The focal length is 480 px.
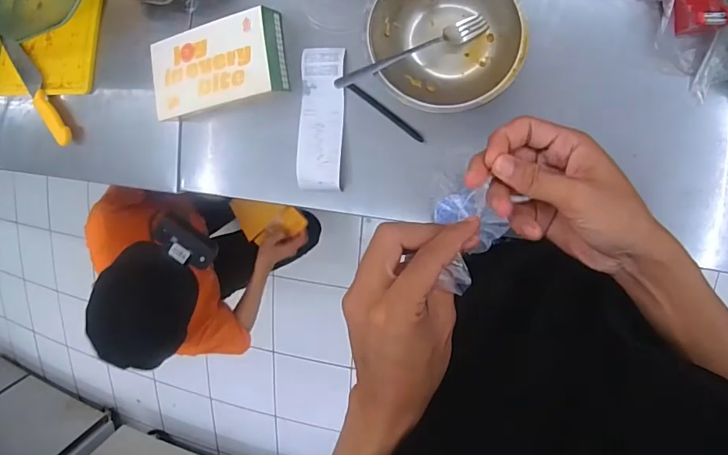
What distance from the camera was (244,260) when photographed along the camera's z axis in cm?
114.4

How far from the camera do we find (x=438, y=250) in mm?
287

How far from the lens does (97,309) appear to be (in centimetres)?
69.5

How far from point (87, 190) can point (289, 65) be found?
5.855 ft

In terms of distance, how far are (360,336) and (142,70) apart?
0.591 meters

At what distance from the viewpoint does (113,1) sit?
0.645 metres

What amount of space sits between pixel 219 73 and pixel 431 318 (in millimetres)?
427

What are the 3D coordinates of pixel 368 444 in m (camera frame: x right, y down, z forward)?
(0.002, 0.149, 0.306)

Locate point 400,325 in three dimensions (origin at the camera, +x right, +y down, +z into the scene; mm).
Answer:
(21, 56, 270)

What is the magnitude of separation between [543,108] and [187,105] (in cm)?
44.9

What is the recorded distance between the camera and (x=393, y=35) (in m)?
0.525

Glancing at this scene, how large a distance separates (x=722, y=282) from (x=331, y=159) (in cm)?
132.7

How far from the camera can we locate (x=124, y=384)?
1.986 metres

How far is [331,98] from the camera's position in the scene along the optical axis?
1.921 feet

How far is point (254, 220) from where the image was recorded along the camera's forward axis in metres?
1.138

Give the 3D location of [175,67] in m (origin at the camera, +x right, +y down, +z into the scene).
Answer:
(-0.251, -0.211, 0.574)

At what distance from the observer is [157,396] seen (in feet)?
6.432
